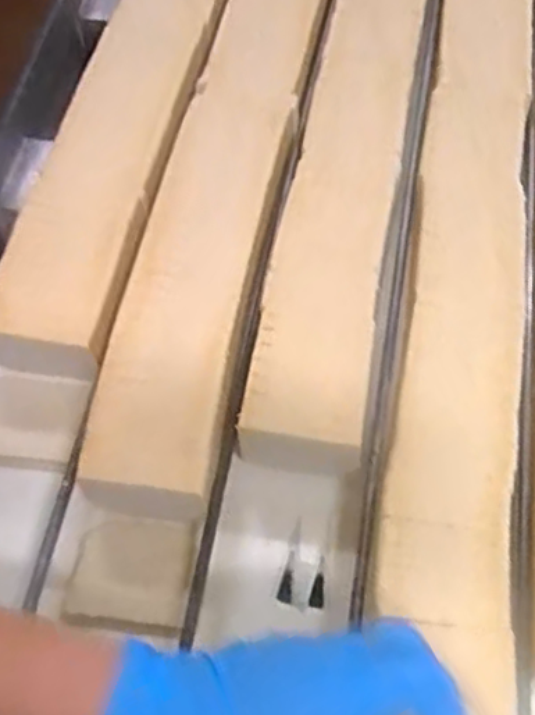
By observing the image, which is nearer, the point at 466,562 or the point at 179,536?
the point at 466,562

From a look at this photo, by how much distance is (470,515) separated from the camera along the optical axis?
1.544ft

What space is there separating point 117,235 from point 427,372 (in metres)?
0.24

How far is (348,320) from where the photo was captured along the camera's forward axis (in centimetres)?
54.7

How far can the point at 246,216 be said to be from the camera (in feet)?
1.95

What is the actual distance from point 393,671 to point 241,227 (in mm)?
342

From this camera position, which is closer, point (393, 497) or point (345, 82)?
point (393, 497)

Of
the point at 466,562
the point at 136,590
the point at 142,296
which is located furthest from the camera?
the point at 142,296

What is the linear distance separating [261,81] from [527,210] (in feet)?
0.79

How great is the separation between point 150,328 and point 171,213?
0.10 meters

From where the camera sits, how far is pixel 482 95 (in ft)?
2.15

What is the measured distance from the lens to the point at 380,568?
18.23 inches

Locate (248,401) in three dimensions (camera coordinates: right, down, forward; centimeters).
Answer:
(-1.2, 2.7, 51.3)

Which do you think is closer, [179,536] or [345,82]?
[179,536]

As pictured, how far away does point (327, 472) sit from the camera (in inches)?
21.43

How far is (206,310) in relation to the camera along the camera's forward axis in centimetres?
55.4

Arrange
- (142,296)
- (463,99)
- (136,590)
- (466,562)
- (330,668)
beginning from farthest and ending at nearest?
(463,99)
(142,296)
(136,590)
(466,562)
(330,668)

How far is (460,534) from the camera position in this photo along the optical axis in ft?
1.53

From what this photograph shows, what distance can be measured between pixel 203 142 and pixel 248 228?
0.304ft

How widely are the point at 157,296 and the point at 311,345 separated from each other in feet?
0.36

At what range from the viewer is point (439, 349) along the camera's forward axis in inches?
21.12

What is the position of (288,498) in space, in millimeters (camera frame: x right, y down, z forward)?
(14, 93, 536)

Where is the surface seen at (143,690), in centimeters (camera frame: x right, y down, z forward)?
(-5.0, 13.5, 33.5)
